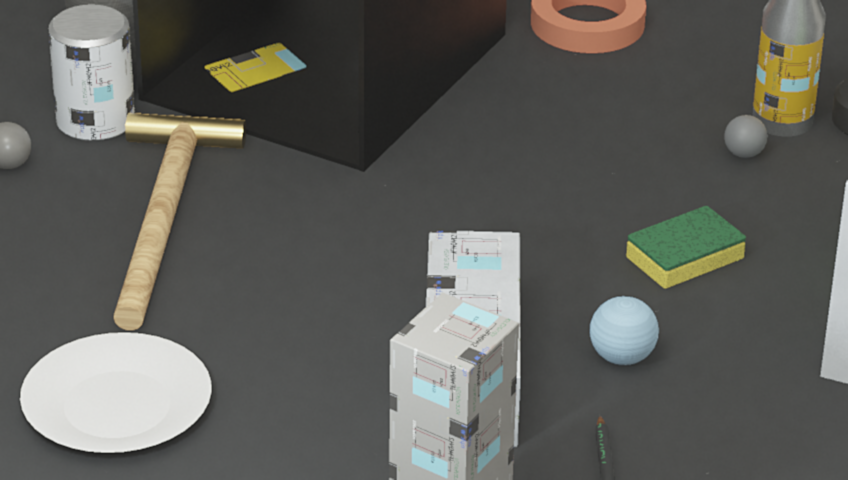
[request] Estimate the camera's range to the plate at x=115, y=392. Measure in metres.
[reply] Approx. 2.07 metres
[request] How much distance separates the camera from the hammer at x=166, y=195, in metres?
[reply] Approx. 2.26 metres
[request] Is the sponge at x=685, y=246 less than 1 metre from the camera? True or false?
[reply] False
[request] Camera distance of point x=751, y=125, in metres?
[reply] Approx. 2.34 metres
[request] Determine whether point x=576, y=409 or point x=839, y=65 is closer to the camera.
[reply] Point x=576, y=409
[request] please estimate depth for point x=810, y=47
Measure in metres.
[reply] Approx. 2.35 metres
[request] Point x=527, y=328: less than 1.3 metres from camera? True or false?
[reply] False
